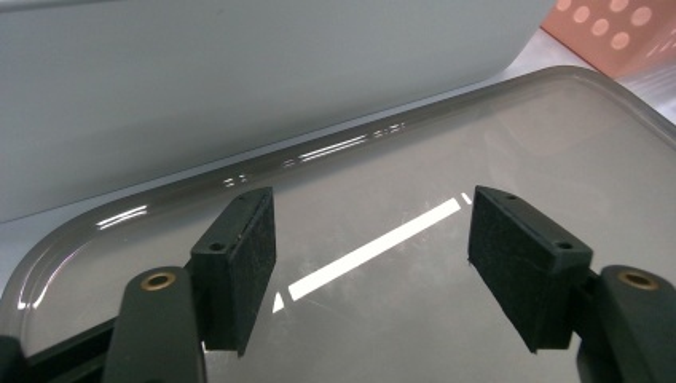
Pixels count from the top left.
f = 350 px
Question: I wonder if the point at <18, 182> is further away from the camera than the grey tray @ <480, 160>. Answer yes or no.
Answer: no

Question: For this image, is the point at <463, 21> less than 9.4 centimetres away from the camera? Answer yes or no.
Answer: no

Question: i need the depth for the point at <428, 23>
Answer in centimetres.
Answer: approx. 13.3 centimetres

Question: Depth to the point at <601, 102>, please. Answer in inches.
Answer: approx. 8.0 inches

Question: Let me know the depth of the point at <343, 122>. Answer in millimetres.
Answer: approx. 163 millimetres

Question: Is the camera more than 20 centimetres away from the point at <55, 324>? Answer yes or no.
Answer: no

